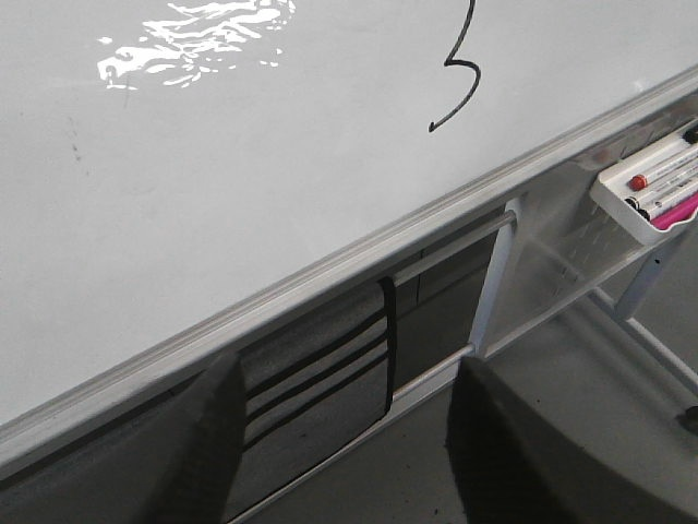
[request] What about the whiteboard at x=164, y=195, within 10 inches of the jaw tips?
[reply] Yes.
